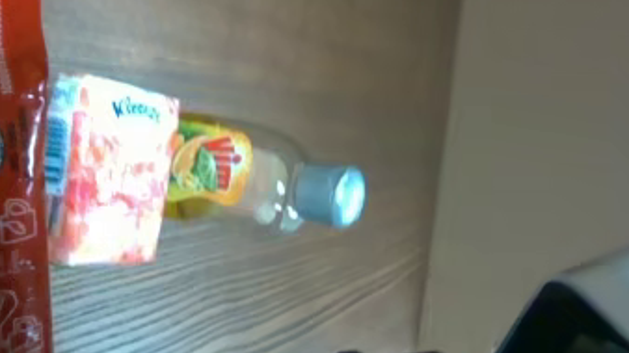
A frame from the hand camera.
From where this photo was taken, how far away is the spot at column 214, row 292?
Roughly 495 millimeters.
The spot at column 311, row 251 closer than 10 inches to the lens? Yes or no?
No.
